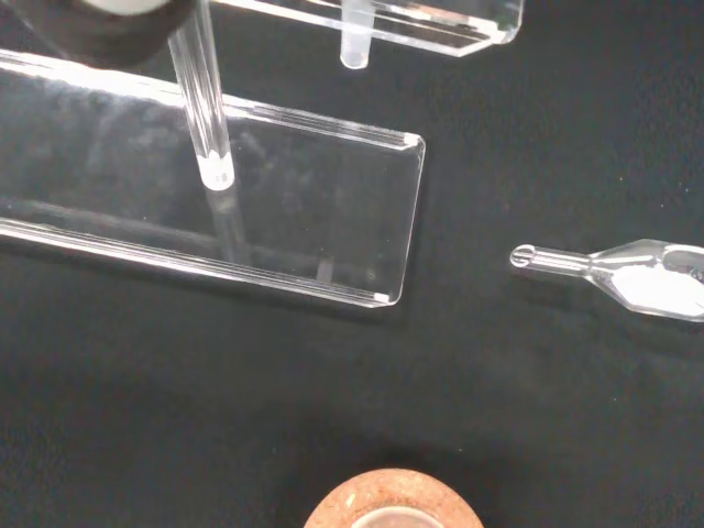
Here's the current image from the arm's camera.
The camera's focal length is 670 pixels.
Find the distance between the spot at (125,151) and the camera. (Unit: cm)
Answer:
Approx. 33.6 centimetres.
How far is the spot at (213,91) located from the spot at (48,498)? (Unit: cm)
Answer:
Approx. 17.8 centimetres.
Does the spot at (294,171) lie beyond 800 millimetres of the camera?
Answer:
No.
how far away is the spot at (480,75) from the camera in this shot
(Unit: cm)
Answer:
Approx. 37.7 centimetres.
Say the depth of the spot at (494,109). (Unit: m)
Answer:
Approx. 0.370 metres.
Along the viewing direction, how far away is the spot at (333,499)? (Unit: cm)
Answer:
Approx. 26.2 centimetres.
